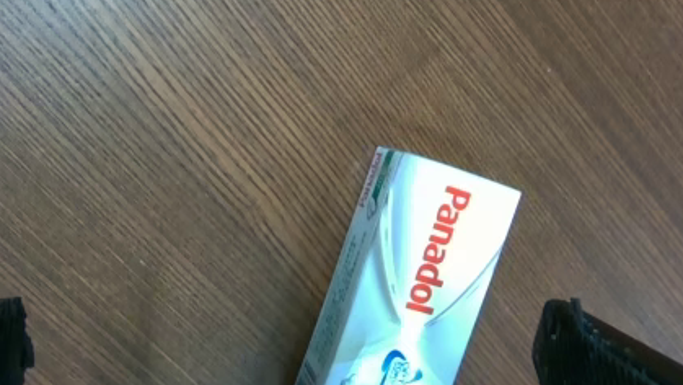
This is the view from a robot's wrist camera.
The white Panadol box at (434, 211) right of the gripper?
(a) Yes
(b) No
(a)

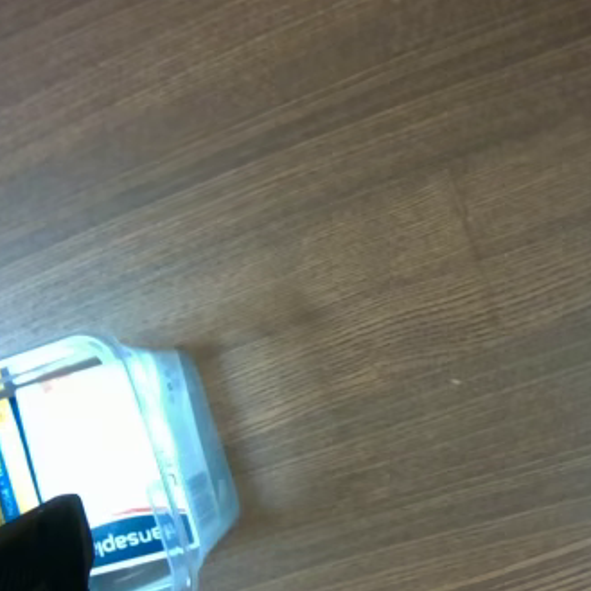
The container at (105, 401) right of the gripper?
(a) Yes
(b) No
(b)

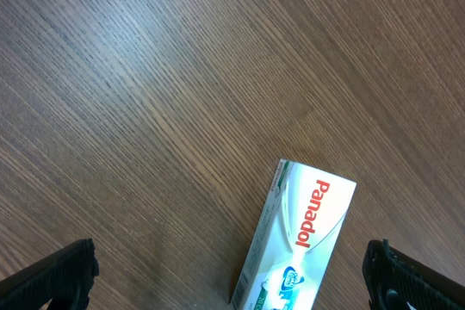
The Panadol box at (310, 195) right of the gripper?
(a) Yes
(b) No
(a)

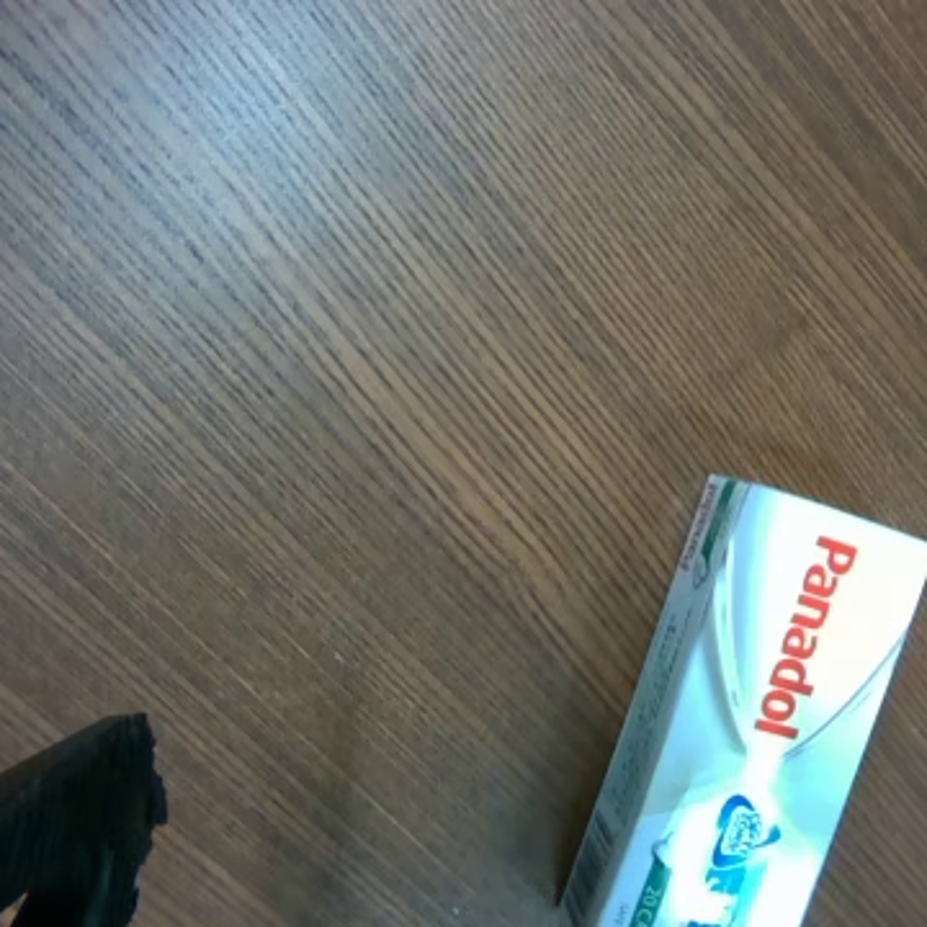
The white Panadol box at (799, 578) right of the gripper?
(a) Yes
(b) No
(a)

